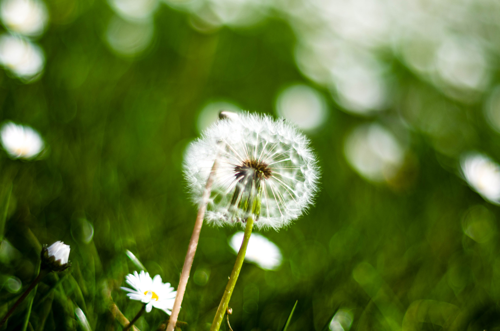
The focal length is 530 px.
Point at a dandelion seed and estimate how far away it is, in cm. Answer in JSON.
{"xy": [253, 171], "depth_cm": 17.0}
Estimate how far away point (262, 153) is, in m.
0.17
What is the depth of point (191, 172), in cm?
17.8
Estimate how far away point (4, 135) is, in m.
0.24
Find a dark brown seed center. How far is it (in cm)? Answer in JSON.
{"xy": [253, 169], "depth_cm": 17.0}
